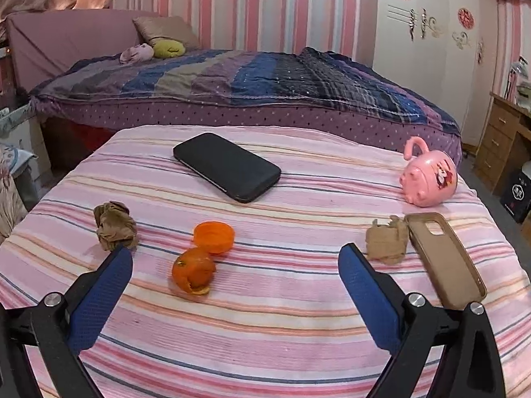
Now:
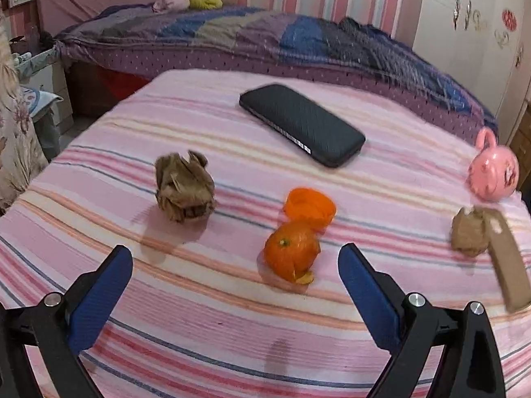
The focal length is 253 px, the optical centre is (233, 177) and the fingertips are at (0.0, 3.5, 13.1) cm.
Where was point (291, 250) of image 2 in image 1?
[186, 270]
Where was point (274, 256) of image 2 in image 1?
[176, 275]
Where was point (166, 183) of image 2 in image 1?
[100, 224]
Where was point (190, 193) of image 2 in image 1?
[114, 231]
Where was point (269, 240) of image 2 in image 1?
[175, 263]
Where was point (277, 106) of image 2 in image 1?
[202, 154]
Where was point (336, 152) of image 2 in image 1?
[248, 189]
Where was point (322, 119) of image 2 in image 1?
[241, 161]
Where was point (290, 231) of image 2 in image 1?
[187, 255]
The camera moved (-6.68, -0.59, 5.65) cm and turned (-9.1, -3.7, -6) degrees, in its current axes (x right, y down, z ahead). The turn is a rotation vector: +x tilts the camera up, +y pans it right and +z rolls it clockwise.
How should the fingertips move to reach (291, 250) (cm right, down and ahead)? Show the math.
Same point in image 1: (186, 270)
Lens distortion: too large to triangulate
Depth ≈ 14.8 cm
Right of the camera ≈ 3.6 cm
Down from the camera ≈ 4.5 cm
From the fingertips = (right, down, depth) − fingertips = (3.6, 4.5, 14.8) − (0.0, 3.5, 13.1) = (3.6, 1.0, 1.7) cm
If I closed now, would that point be between the fingertips? maybe
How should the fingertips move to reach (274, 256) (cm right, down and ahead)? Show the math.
Same point in image 1: (176, 275)
Lens distortion: too large to triangulate
Depth ≈ 15.1 cm
Right of the camera ≈ 2.5 cm
Down from the camera ≈ 5.0 cm
From the fingertips = (right, down, depth) − fingertips = (2.5, 5.0, 15.1) − (0.0, 3.5, 13.1) = (2.5, 1.5, 2.0) cm
If I closed now, would that point be between the fingertips? no
